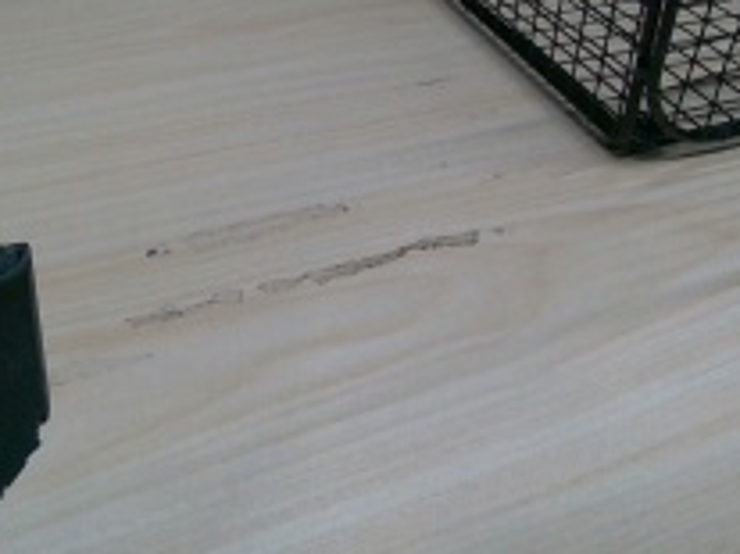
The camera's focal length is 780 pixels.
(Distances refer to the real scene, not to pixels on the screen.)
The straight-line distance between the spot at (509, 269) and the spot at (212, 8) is 19.7cm.
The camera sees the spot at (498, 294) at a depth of 19.7cm.
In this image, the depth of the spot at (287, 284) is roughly 20.0cm.
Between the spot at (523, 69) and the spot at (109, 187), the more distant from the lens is the spot at (523, 69).
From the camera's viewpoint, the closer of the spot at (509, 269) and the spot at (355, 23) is the spot at (509, 269).
